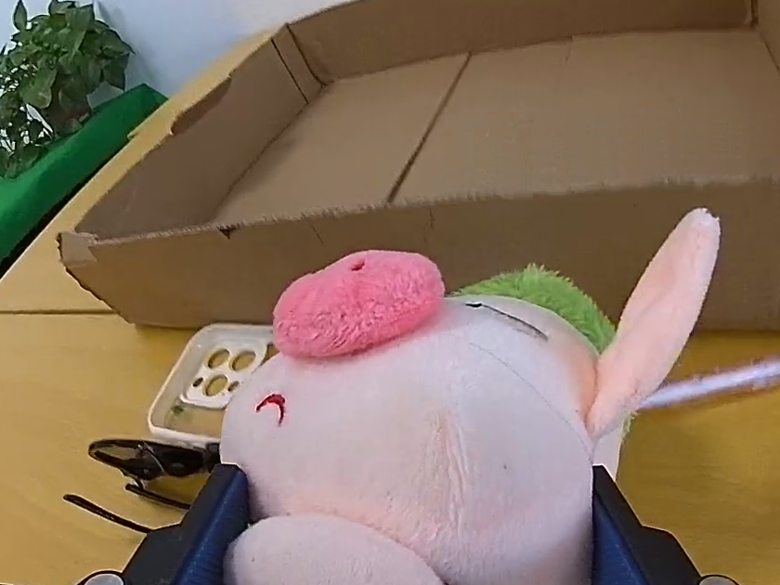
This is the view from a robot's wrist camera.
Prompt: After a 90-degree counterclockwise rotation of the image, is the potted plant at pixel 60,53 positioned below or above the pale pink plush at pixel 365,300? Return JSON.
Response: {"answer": "below"}

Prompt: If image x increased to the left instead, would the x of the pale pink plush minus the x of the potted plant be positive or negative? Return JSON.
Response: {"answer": "negative"}

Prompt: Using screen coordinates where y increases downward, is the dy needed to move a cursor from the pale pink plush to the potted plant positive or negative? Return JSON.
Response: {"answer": "negative"}

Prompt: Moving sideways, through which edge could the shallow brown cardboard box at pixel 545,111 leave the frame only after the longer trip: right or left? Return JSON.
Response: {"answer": "left"}

